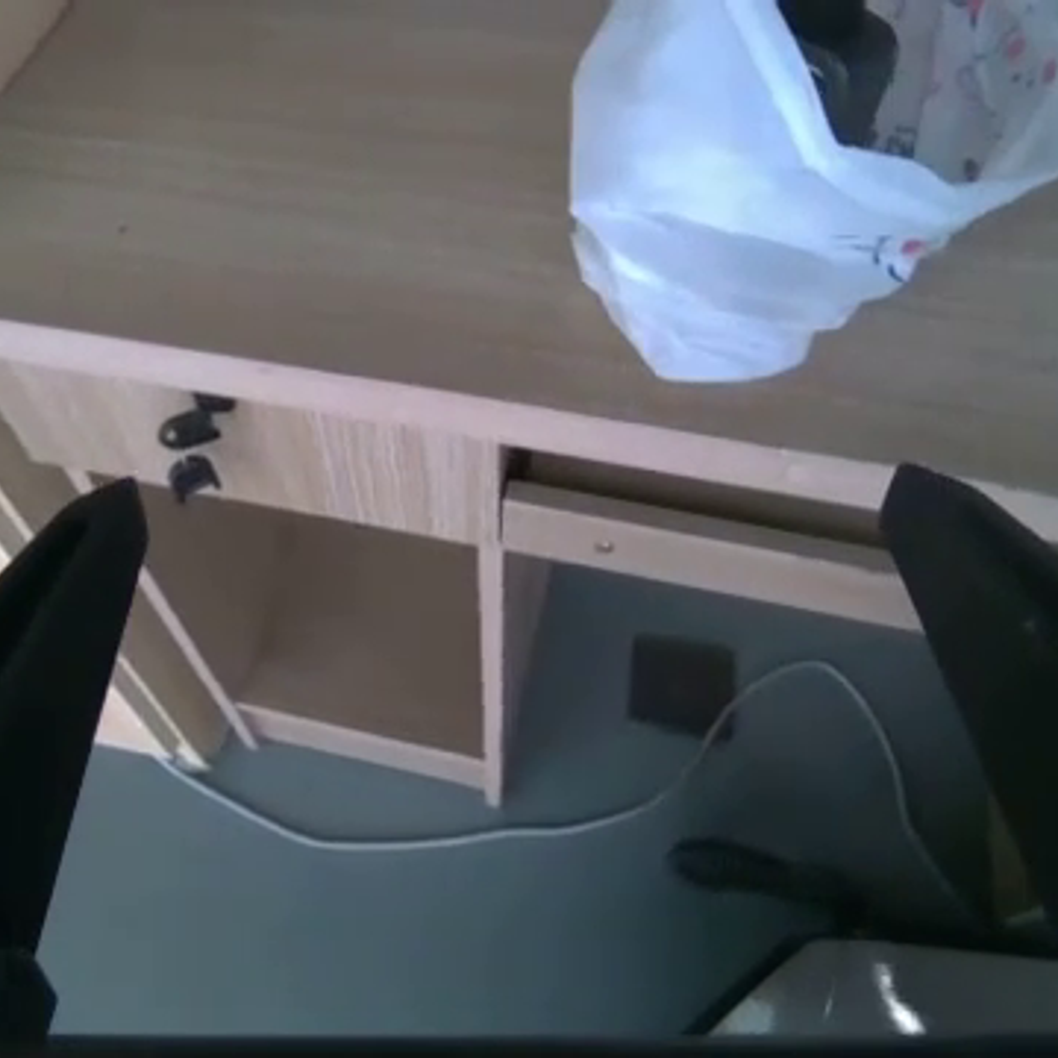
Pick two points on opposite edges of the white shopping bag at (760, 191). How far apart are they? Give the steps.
True size ≈ 17.9 cm
Edge pixels: (571, 191), (1035, 191)
Apparent size = 1035 - 571 = 464 px
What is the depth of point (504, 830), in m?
1.029
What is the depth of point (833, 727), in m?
1.060
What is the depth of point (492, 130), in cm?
50.6
